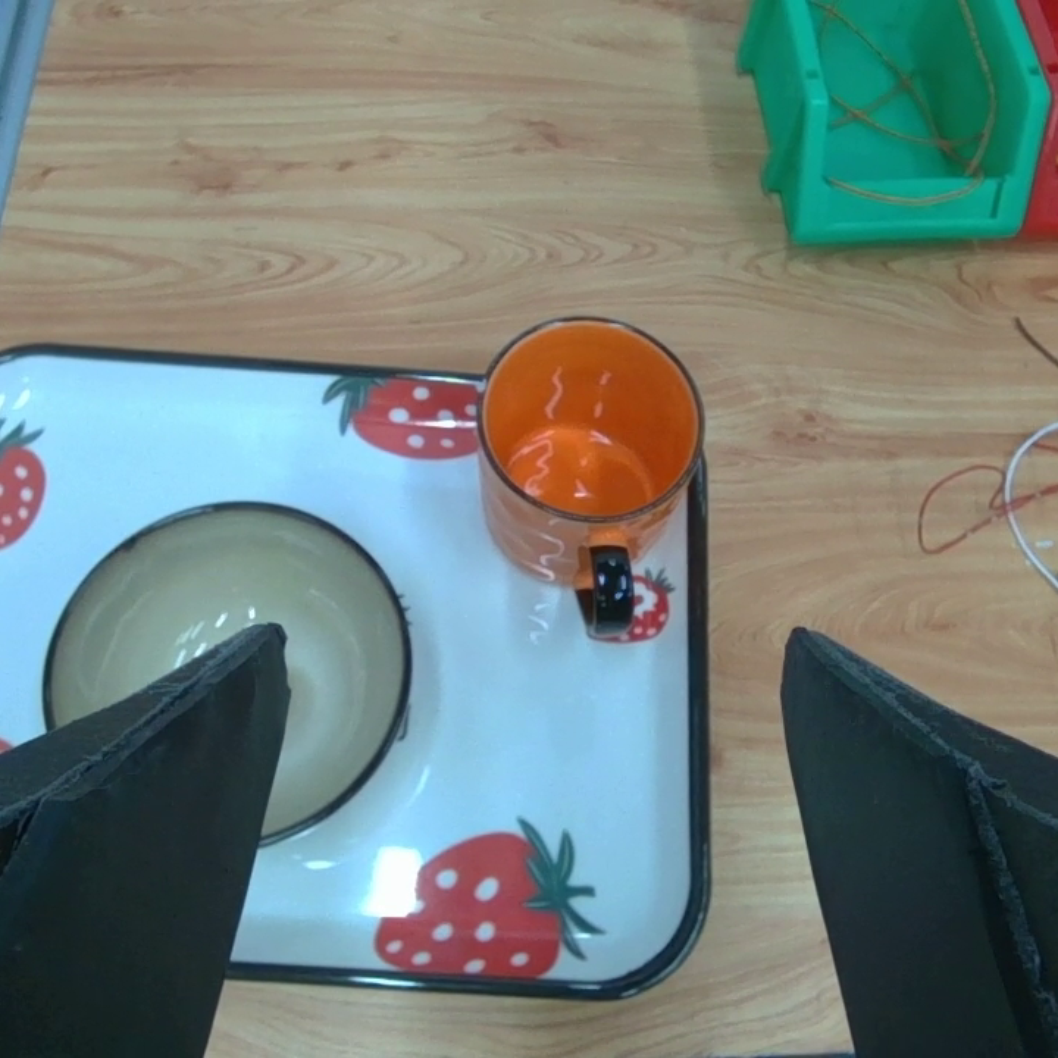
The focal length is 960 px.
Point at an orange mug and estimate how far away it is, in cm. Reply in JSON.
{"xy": [588, 416], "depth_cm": 44.0}
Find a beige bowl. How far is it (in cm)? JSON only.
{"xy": [228, 567], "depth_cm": 37.0}
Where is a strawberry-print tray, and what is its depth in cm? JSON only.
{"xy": [503, 872], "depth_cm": 38.3}
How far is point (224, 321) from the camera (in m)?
0.480
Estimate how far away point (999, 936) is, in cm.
7.9
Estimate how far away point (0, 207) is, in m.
0.502
